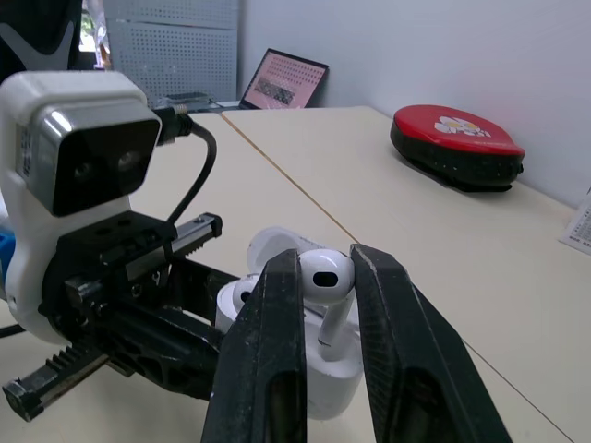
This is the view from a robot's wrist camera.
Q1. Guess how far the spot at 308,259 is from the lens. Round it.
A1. 4 inches.

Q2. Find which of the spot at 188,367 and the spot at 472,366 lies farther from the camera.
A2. The spot at 188,367.

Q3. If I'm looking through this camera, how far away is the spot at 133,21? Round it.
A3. 45 inches.

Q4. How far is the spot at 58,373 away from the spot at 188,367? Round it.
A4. 2 inches.

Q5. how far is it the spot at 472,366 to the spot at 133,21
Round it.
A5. 55 inches.

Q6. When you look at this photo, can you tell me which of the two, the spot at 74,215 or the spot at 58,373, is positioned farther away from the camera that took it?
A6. The spot at 74,215.

